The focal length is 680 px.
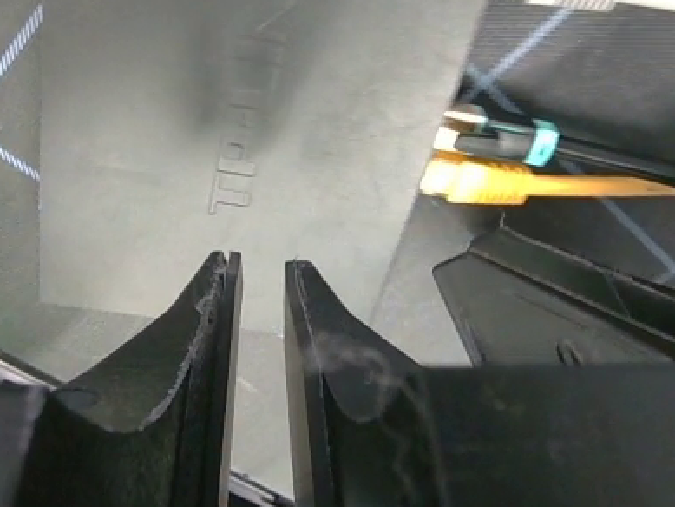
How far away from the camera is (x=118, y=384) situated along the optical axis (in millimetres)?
81

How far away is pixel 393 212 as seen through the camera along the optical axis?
0.610 ft

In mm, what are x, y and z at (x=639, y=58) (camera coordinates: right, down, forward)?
(84, -55, 194)

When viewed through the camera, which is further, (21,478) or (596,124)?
(596,124)

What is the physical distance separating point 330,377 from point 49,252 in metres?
0.125

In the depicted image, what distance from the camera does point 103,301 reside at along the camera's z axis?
7.69 inches

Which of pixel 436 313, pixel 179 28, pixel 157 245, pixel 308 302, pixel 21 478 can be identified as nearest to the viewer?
pixel 21 478

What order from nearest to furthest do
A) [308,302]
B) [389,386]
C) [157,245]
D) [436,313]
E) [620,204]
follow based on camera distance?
1. [389,386]
2. [308,302]
3. [157,245]
4. [620,204]
5. [436,313]

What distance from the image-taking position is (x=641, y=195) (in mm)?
222

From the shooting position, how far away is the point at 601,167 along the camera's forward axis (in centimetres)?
21.1

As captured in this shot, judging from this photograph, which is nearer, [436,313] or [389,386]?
[389,386]

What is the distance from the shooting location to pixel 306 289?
0.411ft

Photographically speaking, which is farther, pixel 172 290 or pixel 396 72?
pixel 172 290

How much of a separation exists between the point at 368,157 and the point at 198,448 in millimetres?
111

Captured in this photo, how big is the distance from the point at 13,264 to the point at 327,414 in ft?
0.587

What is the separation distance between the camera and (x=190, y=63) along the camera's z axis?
15.4 cm

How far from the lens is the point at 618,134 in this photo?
208mm

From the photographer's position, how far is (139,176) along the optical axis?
0.171 meters

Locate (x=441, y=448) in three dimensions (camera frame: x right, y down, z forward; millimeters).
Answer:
(5, 9, 35)

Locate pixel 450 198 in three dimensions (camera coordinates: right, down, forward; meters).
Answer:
(0.031, -0.016, 0.195)

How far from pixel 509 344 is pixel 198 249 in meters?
0.086

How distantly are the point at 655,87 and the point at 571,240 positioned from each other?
55 mm
